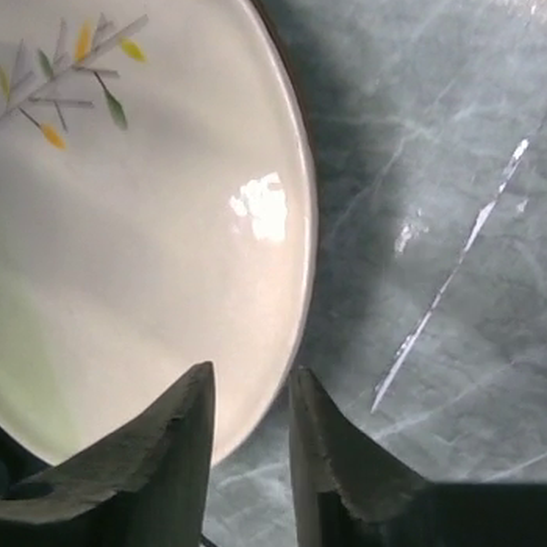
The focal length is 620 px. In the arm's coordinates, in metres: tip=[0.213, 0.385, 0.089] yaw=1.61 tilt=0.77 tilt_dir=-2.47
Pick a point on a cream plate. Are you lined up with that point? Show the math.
Cream plate: at (105, 174)
Going straight down, the gripper lands at: (368, 305)
Error right in the picture ≈ -0.087 m
Error up in the picture ≈ 0.043 m
Picture right, in the arm's axes = (cos(yaw), sin(yaw)) = (cos(1.61), sin(1.61)) = (-0.039, 0.999)
Picture up, in the arm's axes = (-sin(yaw), cos(yaw)) = (-0.999, -0.039)
Move = error right × picture right + error up × picture up = -0.087 × (-0.039, 0.999) + 0.043 × (-0.999, -0.039) = (-0.040, -0.089) m
Target = tip + move = (0.213, 0.385) + (-0.040, -0.089) = (0.173, 0.296) m
Length of the move = √((-0.040)² + (-0.089)²) = 0.098 m
Lined up (within 0.02 m)? 0.098 ≥ 0.02, so no
